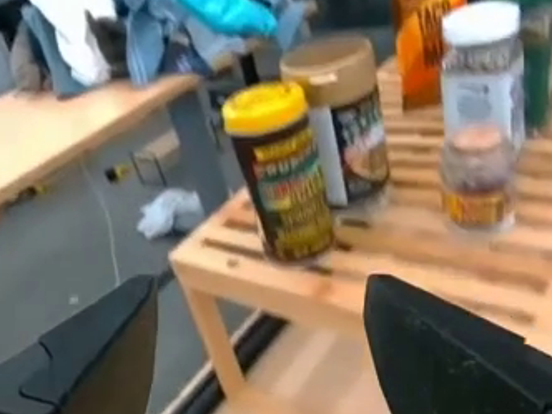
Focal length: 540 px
- Where along the depth axis is pixel column 19, row 221, counting from the camera?
A. 416 cm
B. 172 cm
C. 268 cm
D. 646 cm
- C. 268 cm
- What distance separates pixel column 34, row 263 from the camera?
A. 227 cm
B. 383 cm
- A. 227 cm
- Does pixel column 135, row 155 appear closer to the camera than pixel column 5, row 338 in this picture?
A. Yes
B. No
- B. No
- I'd like the distance from the camera to pixel column 256, row 265.
A. 54 cm
B. 79 cm
C. 115 cm
D. 37 cm
- D. 37 cm
- What depth would a depth sensor at the camera report for pixel column 87, row 120?
A. 63 cm
B. 18 cm
C. 34 cm
D. 116 cm
- D. 116 cm
- please estimate depth for pixel column 72, row 280
A. 208 cm
B. 940 cm
C. 442 cm
D. 98 cm
- A. 208 cm
